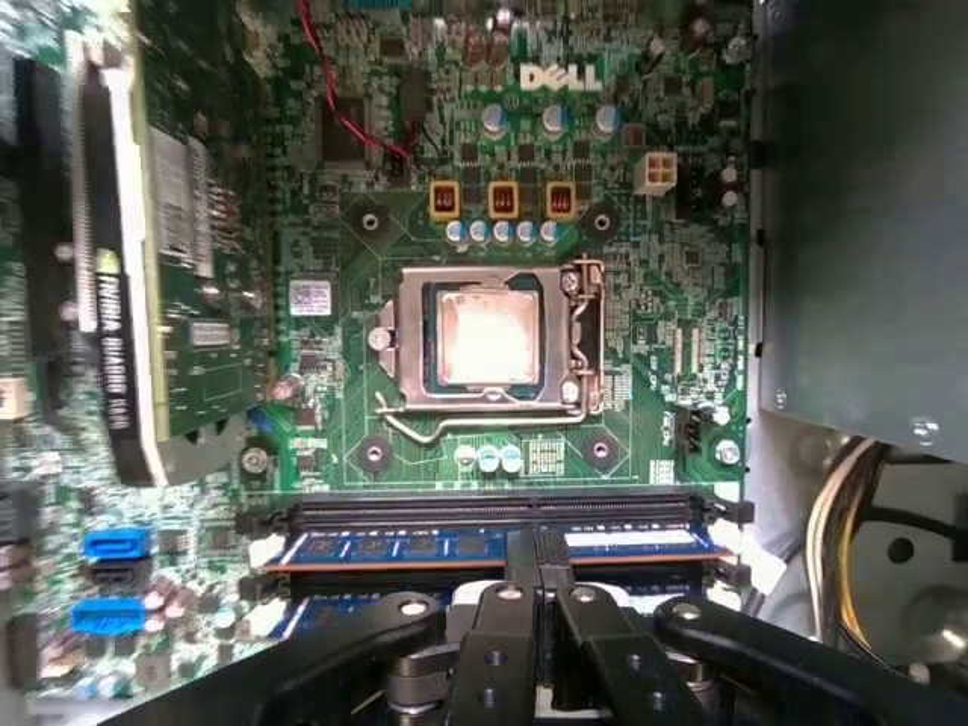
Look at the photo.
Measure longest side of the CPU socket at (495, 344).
around 74 millimeters
